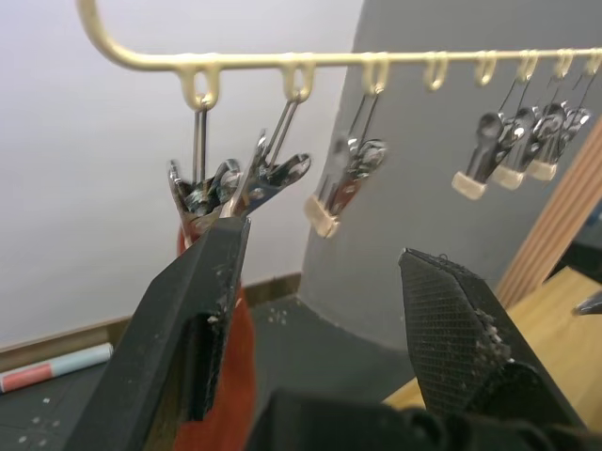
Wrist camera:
which of pixel (x=215, y=351) and pixel (x=526, y=311) does the camera see from farther away pixel (x=526, y=311)
Estimate the distance from the camera to pixel (x=553, y=233). (Unit: millimetres) about 568 millimetres
Could you check if pixel (x=445, y=398) is closer to the camera than 30 millimetres? Write 1 for yes and 0 for no. 0
Check if pixel (x=213, y=300) is closer to camera than pixel (x=560, y=236). Write 1 for yes and 0 for no. 1
Less than 30 millimetres from the camera: is that where pixel (x=169, y=399) is? Write 1 for yes and 0 for no. 0
What's the as-the-crow-flies distance from pixel (x=526, y=311) to pixel (x=553, y=233)? (Unit: millimetres) about 211 millimetres
